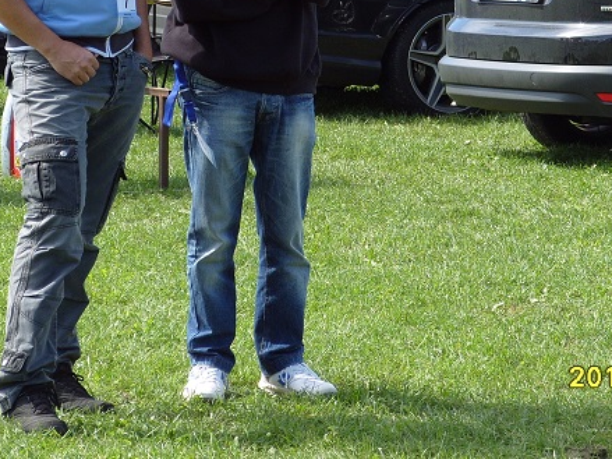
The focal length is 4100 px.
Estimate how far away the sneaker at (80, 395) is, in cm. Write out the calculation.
Opposite edges: (58, 365), (108, 412)
Physical size parallel to the image plane ~ 18.1 cm
Apparent size = sqrt((108 - 58)**2 + (412 - 365)**2) = 69 px
Distance = focal length * physical size / apparent size = 4100 * 18.1 / 69 = 1075.5 cm
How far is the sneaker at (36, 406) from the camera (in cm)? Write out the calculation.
Opposite edges: (5, 415), (59, 416)
Physical size parallel to the image plane ~ 14.1 cm
Apparent size = sqrt((59 - 5)**2 + (416 - 415)**2) = 54 px
Distance = focal length * physical size / apparent size = 4100 * 14.1 / 54 = 1070.6 cm
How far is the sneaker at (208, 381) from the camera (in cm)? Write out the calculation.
Opposite edges: (183, 388), (228, 388)
Physical size parallel to the image plane ~ 12.2 cm
Apparent size = 228 - 183 = 45 px
Distance = focal length * physical size / apparent size = 4100 * 12.2 / 45 = 1111.6 cm
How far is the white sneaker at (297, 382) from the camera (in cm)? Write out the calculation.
Opposite edges: (258, 383), (336, 388)
Physical size parallel to the image plane ~ 21.6 cm
Apparent size = sqrt((336 - 258)**2 + (388 - 383)**2) = 78 px
Distance = focal length * physical size / apparent size = 4100 * 21.6 / 78 = 1135.4 cm
